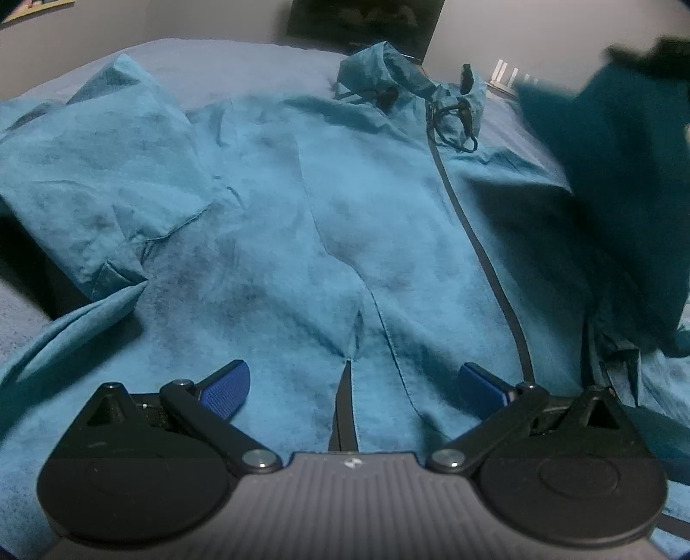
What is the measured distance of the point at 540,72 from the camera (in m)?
1.43

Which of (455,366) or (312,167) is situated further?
(312,167)

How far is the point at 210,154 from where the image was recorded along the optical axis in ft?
0.94

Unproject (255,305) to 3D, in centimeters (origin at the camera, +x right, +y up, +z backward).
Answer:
(-5.8, -1.2, -19.5)

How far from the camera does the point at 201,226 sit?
0.21m

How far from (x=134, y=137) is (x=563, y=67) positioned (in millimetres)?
2342

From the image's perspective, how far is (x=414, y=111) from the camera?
45.0cm

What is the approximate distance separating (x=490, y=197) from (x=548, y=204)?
0.425 ft

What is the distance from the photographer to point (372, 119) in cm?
39.7

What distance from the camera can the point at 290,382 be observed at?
170 mm

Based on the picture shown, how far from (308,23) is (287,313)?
6.212 feet

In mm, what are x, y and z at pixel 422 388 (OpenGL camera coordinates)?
(46, -64, -190)

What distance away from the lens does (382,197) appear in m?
0.34

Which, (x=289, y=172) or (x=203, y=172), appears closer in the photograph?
(x=203, y=172)

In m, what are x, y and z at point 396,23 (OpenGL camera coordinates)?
(0.260, 1.454, -1.309)

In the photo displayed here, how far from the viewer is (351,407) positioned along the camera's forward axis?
0.17 m

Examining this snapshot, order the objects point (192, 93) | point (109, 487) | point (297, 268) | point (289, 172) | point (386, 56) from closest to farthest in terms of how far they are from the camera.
point (109, 487), point (297, 268), point (289, 172), point (192, 93), point (386, 56)

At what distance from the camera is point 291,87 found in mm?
489

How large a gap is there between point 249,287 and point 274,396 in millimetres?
75

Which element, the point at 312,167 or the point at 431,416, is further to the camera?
the point at 312,167

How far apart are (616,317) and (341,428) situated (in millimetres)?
357

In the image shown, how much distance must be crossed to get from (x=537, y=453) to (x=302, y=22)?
2.02 metres

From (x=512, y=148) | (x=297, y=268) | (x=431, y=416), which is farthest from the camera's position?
(x=512, y=148)
